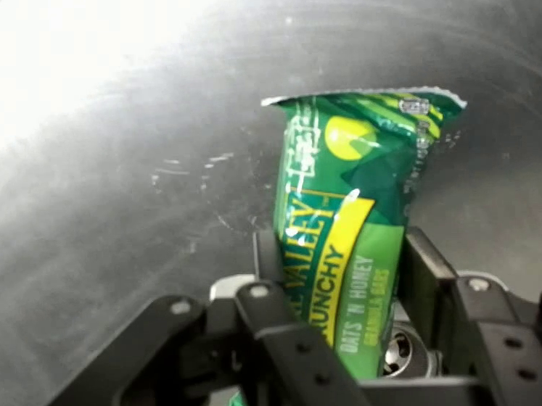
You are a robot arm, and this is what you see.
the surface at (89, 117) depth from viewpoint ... 21.0cm
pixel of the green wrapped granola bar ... (345, 167)
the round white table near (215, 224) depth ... not in view
